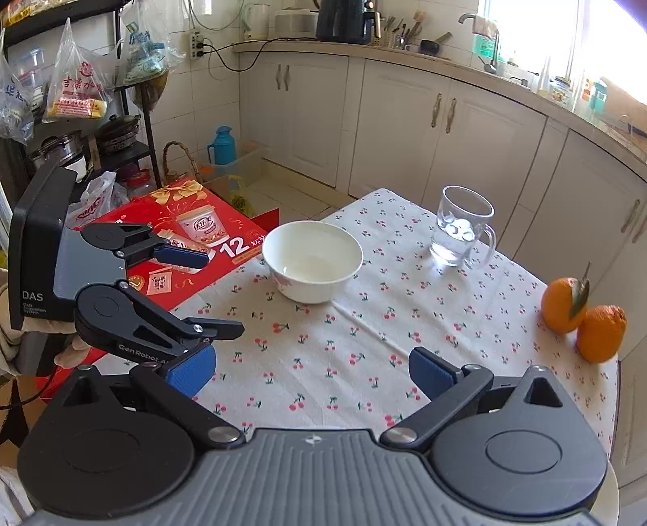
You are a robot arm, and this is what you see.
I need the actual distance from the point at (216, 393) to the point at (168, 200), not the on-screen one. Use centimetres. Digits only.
42.7
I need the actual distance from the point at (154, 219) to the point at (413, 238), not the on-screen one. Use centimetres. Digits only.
45.2
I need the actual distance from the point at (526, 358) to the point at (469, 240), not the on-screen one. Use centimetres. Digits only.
17.8
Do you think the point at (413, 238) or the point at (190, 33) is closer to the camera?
point at (413, 238)
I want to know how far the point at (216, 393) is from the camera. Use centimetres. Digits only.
25.8
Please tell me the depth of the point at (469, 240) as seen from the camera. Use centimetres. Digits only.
37.6
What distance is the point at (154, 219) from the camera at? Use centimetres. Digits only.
49.1
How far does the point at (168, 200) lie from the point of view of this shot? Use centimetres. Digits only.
53.3
